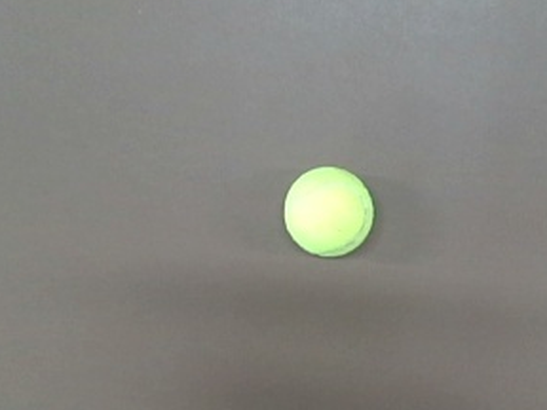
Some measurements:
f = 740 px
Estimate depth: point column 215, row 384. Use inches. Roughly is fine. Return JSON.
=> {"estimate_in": 24}
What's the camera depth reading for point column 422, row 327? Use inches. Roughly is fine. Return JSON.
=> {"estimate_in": 23}
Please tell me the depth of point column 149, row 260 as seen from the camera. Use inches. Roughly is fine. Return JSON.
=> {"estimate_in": 24}
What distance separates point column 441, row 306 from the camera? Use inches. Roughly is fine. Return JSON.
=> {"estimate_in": 23}
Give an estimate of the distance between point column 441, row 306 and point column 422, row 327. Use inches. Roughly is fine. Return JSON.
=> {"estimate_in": 1}
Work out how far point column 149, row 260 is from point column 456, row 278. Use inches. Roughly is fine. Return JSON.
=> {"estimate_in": 10}
